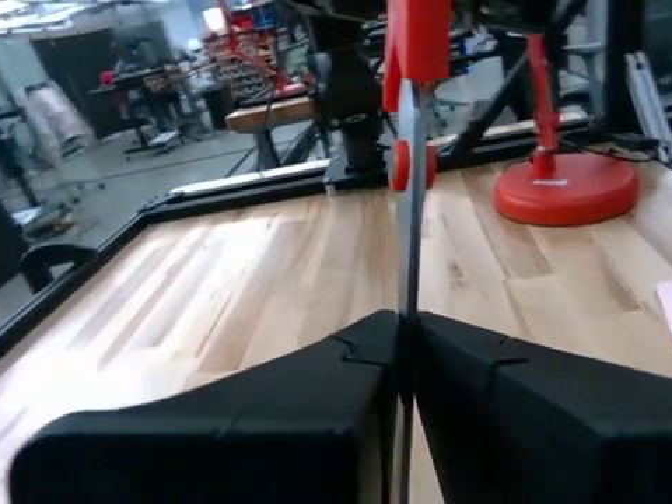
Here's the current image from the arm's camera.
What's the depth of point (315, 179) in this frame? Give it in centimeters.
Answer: 72.3
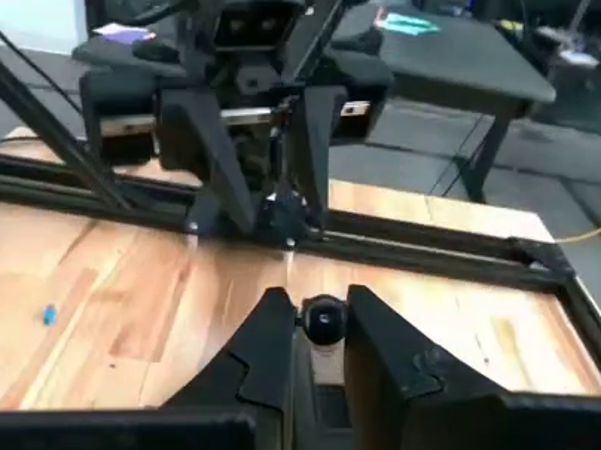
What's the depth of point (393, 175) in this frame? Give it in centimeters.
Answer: 249.6
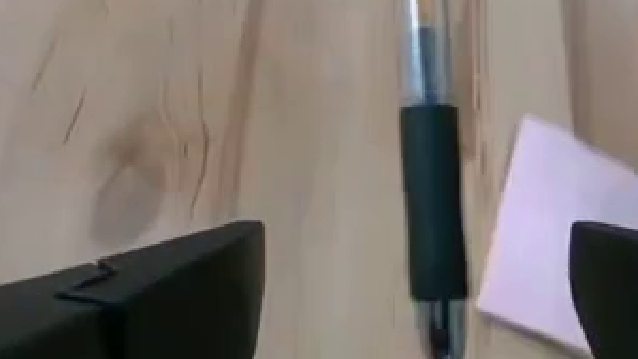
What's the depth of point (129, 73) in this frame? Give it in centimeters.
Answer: 21.9
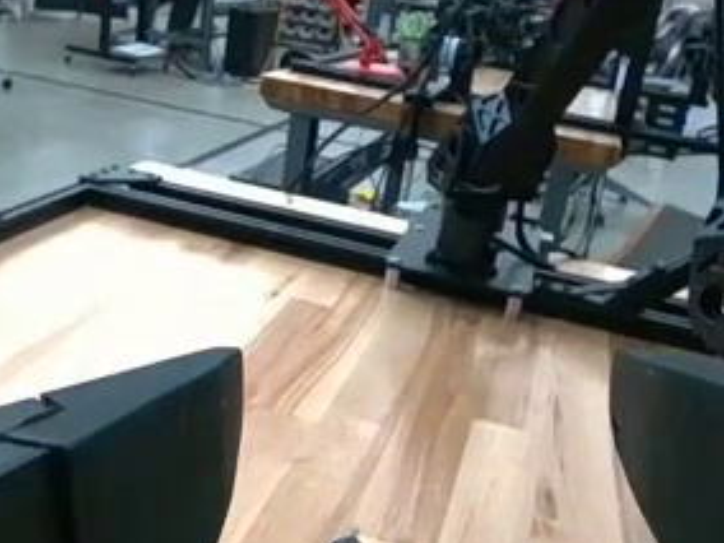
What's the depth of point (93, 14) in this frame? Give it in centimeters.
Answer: 534.0
